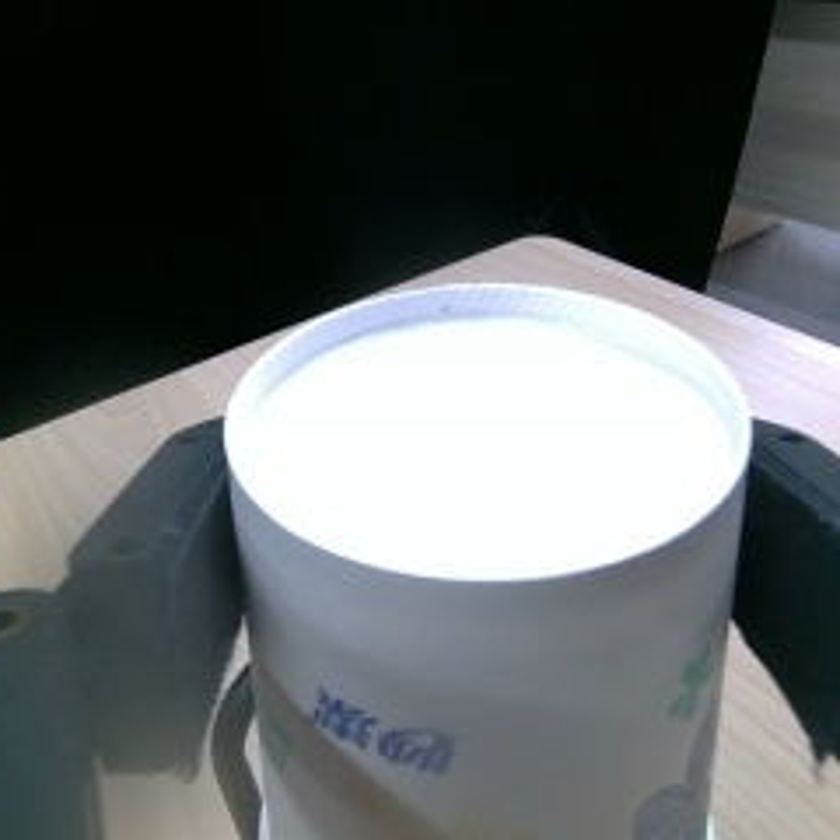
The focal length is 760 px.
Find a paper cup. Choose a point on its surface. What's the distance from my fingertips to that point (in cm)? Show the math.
Where the fingertips would meet: pixel (472, 463), depth ~ 11.2 cm
Paper cup: pixel (488, 432), depth ~ 8.0 cm
Forward = object depth - fingertip depth = 8.0 - 11.2 = -3.2 cm
Right of the fingertips ~ -0.1 cm
Down from the fingertips ~ -0.5 cm
Total distance = sqrt(forward**2 + right**2 + down**2) = sqrt((-3.2)**2 + (-0.1)**2 + (-0.5)**2) = 3.2 cm
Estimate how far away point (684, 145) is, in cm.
122.4
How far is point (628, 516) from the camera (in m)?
0.068
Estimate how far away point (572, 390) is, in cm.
8.6
